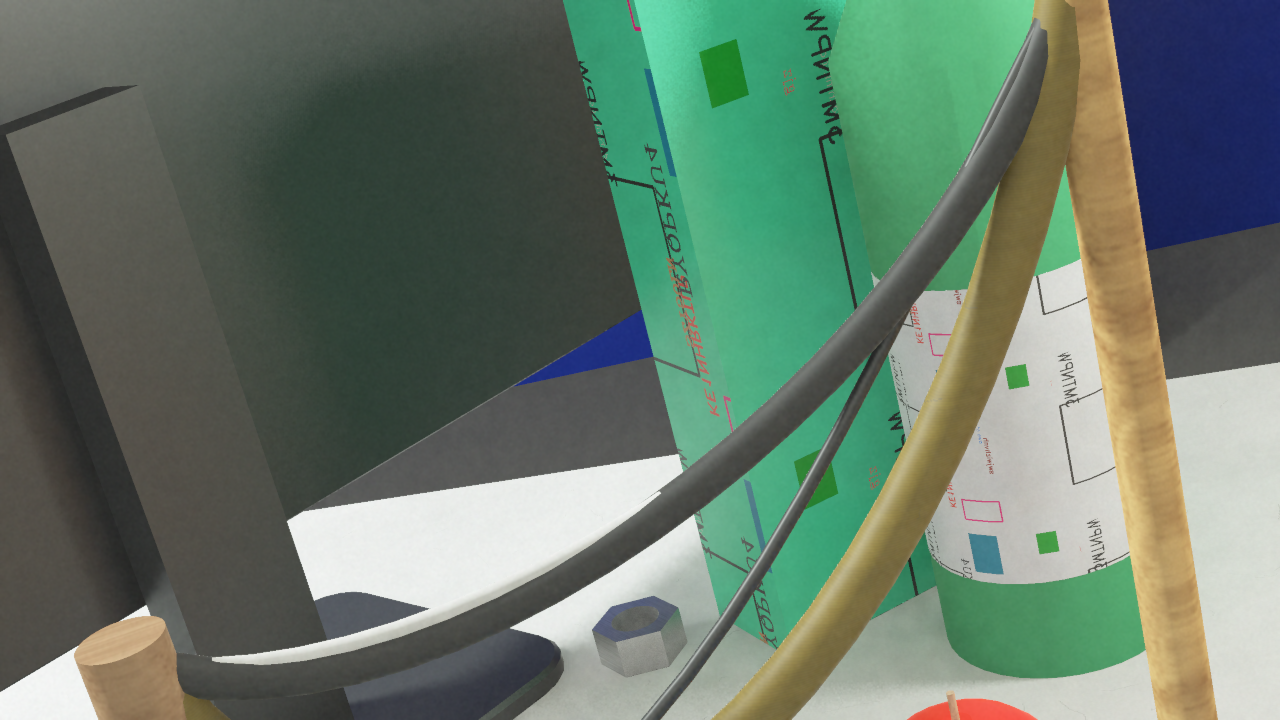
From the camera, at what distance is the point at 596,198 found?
34.24 inches

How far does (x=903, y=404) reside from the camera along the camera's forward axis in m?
0.676

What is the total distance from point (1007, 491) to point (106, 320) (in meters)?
0.326

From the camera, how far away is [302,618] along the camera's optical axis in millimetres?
729

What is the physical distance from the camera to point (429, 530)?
3.086 ft

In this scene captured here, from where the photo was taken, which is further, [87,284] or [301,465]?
[301,465]

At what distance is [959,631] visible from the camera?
2.292 ft

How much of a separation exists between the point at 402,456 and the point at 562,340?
2147 mm

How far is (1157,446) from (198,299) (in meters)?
0.397

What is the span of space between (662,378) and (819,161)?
112mm

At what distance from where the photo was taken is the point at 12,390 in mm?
662

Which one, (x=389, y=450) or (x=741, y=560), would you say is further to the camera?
(x=389, y=450)

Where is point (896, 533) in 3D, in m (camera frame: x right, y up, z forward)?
(0.055, -0.037, 0.393)

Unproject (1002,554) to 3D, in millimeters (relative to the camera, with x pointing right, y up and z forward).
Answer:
(131, -70, 664)

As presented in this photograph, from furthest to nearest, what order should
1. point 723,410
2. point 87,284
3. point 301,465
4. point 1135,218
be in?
1. point 301,465
2. point 723,410
3. point 87,284
4. point 1135,218

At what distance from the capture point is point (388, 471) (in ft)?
9.598

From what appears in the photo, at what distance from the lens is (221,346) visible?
2.276 feet

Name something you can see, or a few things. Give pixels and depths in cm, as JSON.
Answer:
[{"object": "nut", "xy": [639, 636], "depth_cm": 74.7}]
